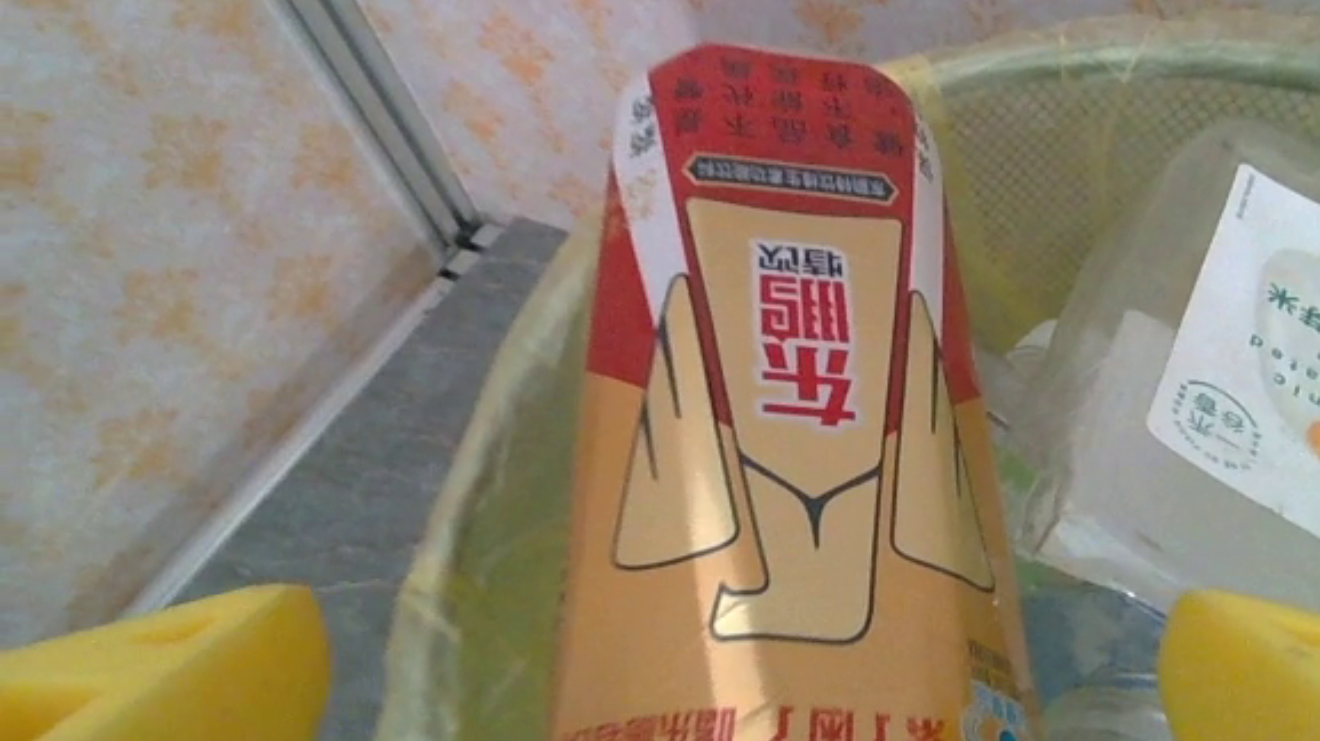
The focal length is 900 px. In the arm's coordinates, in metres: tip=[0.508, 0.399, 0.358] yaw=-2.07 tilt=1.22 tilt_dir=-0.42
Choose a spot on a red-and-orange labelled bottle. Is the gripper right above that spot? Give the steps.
Red-and-orange labelled bottle: pixel (781, 440)
Spot straight below the gripper: (760, 659)
Offset right in the picture ≈ 0.003 m
Offset up in the picture ≈ 0.029 m
Picture right, in the arm's axes = (cos(yaw), sin(yaw)) = (cos(-2.07), sin(-2.07)) = (-0.479, -0.878)
Picture up, in the arm's axes = (-sin(yaw), cos(yaw)) = (0.878, -0.479)
Move = offset right * picture right + offset up * picture up = 0.003 * (-0.479, -0.878) + 0.029 * (0.878, -0.479) = (0.024, -0.017) m
Target = tip + move = (0.508, 0.399) + (0.024, -0.017) = (0.532, 0.382) m
Length of the move = sqrt(0.024^2 + (-0.017)^2) = 0.029 m
Lined up (within 0.02 m)? 0.029 >= 0.02, so no
